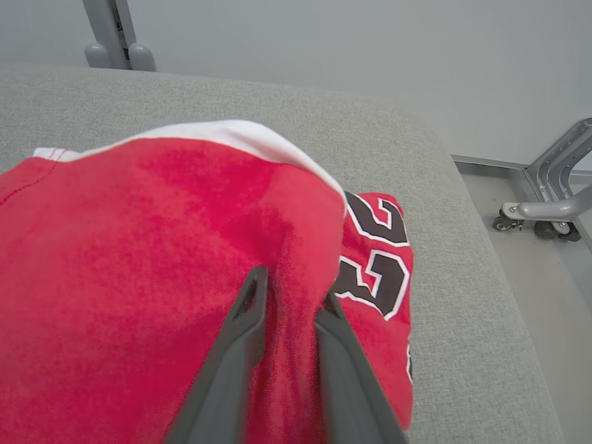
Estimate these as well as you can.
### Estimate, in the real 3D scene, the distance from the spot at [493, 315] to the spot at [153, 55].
633 millimeters.

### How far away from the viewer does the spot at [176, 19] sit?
506 millimeters.

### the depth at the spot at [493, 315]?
223 millimeters.

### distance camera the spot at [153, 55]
549 millimeters.

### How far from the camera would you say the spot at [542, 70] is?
619 millimeters.

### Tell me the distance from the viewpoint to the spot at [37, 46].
498 millimeters.

